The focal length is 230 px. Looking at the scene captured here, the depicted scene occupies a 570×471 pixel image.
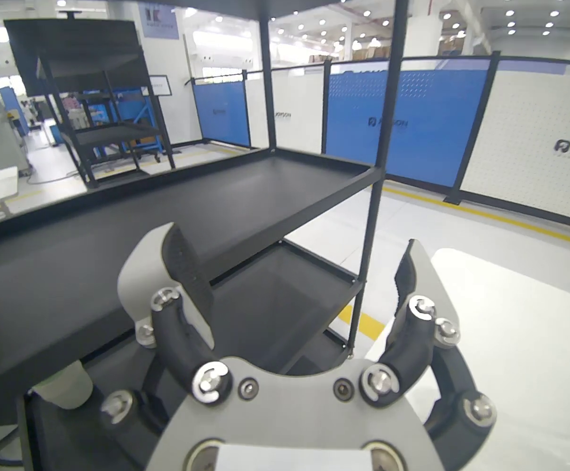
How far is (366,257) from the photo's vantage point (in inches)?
24.21

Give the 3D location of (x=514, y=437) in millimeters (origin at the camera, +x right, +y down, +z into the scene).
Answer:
(214, 190, 175)

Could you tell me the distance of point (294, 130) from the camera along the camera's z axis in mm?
2772

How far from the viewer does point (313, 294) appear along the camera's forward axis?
26.25 inches

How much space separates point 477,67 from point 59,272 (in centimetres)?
243.6

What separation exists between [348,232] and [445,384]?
5.243 ft

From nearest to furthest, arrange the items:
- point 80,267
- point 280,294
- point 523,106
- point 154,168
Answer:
point 80,267 < point 280,294 < point 523,106 < point 154,168

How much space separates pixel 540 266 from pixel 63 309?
2.027m

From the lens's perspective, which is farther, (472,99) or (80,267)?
(472,99)

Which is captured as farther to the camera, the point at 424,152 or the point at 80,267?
the point at 424,152

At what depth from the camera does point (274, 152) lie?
0.645 metres

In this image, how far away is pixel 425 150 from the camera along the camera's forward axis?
6.395 ft

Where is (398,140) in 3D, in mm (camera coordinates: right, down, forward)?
(1082, -907, 2074)

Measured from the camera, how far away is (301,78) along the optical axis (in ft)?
7.971

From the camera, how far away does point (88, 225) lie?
33.4 cm

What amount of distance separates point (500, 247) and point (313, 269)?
1484 millimetres

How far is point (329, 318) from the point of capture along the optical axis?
59.5cm

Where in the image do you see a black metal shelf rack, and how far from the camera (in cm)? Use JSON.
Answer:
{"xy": [273, 193], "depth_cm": 41.0}
